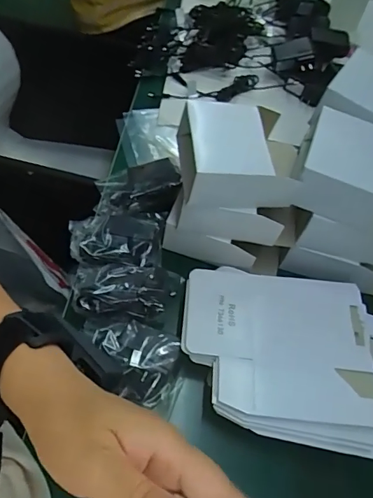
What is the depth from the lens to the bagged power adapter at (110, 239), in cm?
55.3
